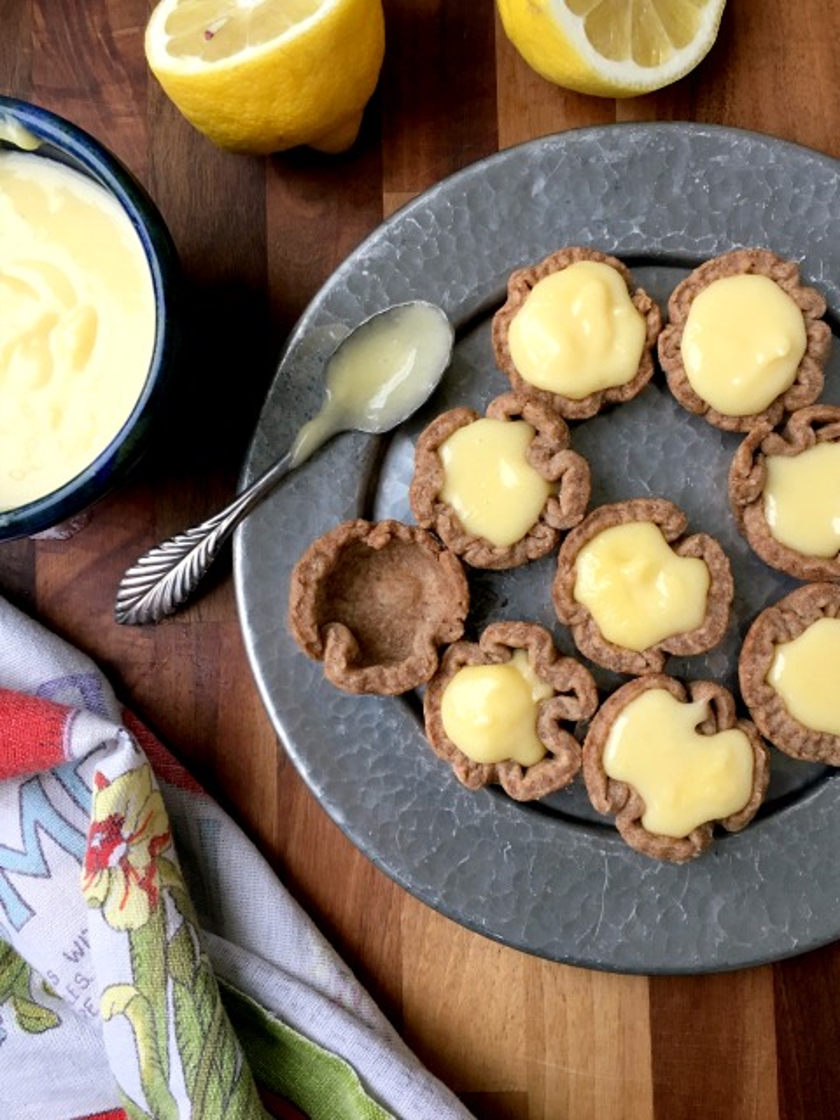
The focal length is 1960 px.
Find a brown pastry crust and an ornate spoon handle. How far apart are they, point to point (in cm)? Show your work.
Brown pastry crust: at (634, 800), depth ≈ 54.9 cm
Ornate spoon handle: at (186, 557), depth ≈ 55.8 cm
Offset in the image plane ≈ 14.4 cm
Depth offset = 55.8 - 54.9 = 0.9 cm
Distance = √(offset in the image plane² + depth offset²) = √(14.4² + 0.9²) = 14.4 cm
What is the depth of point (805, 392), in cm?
55.3
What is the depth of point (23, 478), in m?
0.527
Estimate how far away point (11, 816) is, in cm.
57.1
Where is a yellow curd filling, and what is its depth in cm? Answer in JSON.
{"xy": [678, 763], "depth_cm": 54.7}
